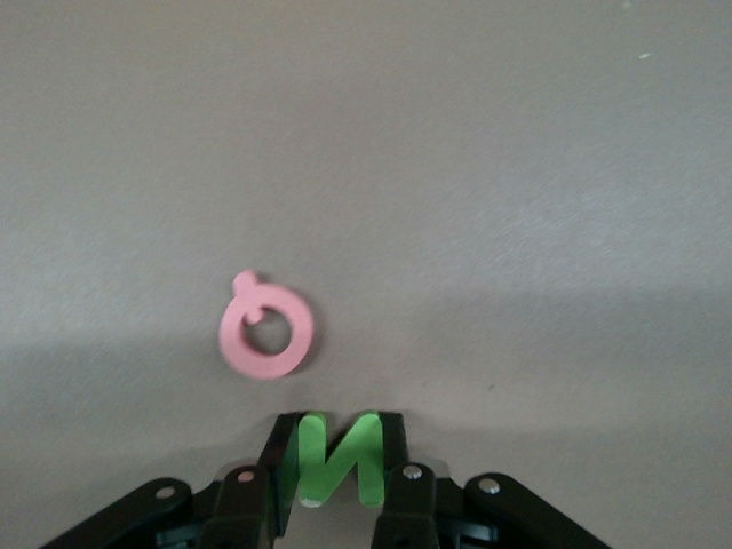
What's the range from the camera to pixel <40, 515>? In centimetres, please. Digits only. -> 15.8
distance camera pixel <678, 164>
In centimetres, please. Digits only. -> 17.0
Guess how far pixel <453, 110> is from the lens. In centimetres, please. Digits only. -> 17.0
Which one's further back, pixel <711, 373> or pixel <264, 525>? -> pixel <711, 373>
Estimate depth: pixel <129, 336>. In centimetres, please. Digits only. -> 16.3
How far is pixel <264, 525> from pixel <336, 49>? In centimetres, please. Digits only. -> 16.2
